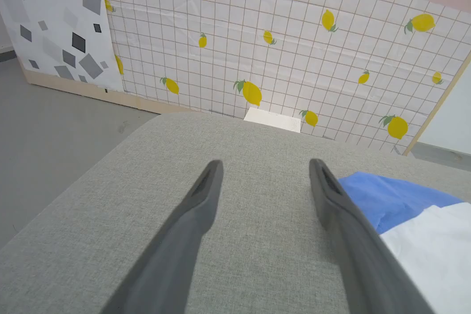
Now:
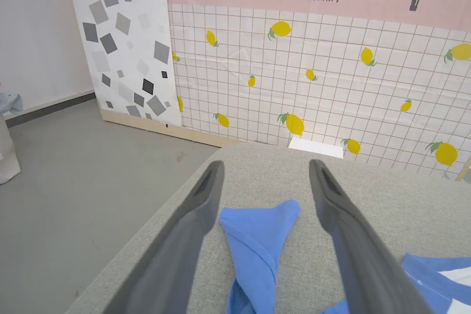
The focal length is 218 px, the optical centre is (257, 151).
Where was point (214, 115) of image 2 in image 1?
[161, 79]
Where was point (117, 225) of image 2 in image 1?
[43, 208]
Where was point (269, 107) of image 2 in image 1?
[224, 72]
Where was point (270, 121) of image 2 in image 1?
[225, 88]
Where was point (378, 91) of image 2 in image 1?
[338, 60]
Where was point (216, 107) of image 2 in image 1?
[163, 70]
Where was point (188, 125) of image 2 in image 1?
[132, 91]
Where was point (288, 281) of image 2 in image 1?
[204, 287]
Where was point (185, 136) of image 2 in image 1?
[129, 103]
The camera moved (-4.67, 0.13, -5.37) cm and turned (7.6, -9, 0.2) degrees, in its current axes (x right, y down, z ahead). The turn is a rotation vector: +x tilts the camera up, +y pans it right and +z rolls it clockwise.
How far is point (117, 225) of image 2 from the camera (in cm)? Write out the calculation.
Match in image 1: (43, 208)
Lens distortion: too large to triangulate
Depth by eye ≈ 70.6 cm
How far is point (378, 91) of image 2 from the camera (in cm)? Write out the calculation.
Match in image 1: (338, 60)
Lens distortion: small
With the camera's turn undone = (338, 60) rotated by (-7.6, 9, -0.2) degrees = (374, 87)
Shift in x = 374 - 378 = -4 px, too small to triangulate
Depth by eye ≈ 78.3 cm
